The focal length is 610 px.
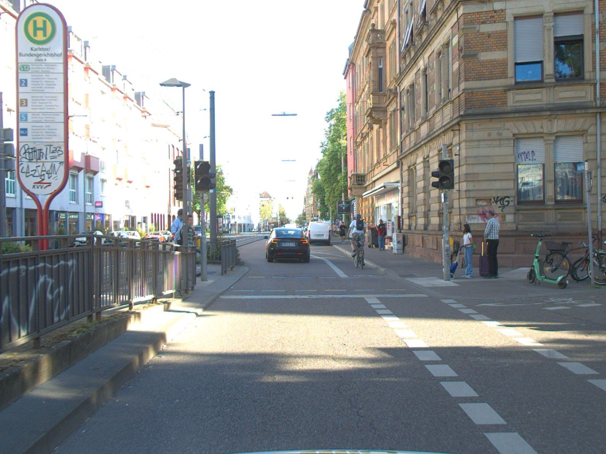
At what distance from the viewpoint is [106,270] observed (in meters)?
7.40

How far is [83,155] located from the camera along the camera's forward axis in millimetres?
54345

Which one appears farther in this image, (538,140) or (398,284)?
(538,140)

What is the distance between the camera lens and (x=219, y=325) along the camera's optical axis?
9.07 m

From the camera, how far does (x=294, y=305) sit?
36.6 ft

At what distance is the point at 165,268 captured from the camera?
10743 millimetres

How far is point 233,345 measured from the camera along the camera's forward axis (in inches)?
300

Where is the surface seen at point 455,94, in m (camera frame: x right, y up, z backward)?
(5.22, 4.32, -20.75)

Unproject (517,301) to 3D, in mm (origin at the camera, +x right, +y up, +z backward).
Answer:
(4016, -1327, -11351)

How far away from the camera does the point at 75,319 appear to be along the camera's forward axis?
20.7ft

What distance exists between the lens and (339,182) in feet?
221

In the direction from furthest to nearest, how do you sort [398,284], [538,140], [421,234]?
[421,234], [538,140], [398,284]

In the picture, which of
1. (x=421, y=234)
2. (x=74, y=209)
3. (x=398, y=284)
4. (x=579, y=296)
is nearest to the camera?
(x=579, y=296)

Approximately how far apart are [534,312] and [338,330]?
3.58 meters

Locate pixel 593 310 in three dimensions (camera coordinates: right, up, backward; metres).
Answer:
(4.88, -1.34, -10.16)

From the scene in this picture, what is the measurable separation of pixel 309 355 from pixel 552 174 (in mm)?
14584

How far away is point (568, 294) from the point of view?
39.2ft

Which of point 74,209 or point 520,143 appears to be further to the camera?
point 74,209

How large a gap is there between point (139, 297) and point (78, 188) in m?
49.1

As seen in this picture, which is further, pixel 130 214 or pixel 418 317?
pixel 130 214

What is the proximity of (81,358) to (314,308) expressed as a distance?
5.33 metres

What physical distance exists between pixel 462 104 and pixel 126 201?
5520cm

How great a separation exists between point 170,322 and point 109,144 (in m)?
58.9
